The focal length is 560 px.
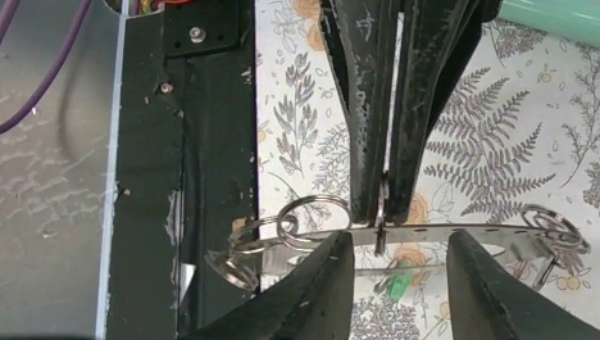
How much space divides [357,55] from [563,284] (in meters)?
0.308

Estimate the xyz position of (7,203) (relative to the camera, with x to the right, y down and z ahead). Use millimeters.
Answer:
(-246, 29, 527)

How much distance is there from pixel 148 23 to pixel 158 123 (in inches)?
4.15

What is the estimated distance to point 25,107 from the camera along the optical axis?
512mm

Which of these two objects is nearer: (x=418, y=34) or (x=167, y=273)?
(x=418, y=34)

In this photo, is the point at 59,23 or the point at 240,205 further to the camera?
the point at 59,23

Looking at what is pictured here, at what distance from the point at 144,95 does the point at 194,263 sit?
16.1cm

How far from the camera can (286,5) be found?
0.512 meters

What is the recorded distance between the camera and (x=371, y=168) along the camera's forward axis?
5.66 inches

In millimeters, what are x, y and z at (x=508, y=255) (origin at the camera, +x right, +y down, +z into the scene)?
(151, 63, 382)

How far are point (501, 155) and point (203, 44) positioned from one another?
279 millimetres

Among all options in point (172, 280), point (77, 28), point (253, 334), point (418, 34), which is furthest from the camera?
point (77, 28)

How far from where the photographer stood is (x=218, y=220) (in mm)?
463

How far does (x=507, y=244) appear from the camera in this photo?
1.240 ft

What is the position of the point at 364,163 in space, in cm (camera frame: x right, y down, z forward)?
(1.7, -0.2, 14.4)

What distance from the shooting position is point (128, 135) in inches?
20.11

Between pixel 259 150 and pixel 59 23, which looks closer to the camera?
pixel 259 150

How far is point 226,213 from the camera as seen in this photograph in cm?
46.3

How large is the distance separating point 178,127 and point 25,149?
14.5 cm

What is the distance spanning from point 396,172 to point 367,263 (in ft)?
0.927

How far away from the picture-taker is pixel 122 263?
47.3cm

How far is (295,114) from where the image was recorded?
18.67 inches

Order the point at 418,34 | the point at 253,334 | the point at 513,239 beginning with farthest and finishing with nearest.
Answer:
1. the point at 513,239
2. the point at 418,34
3. the point at 253,334
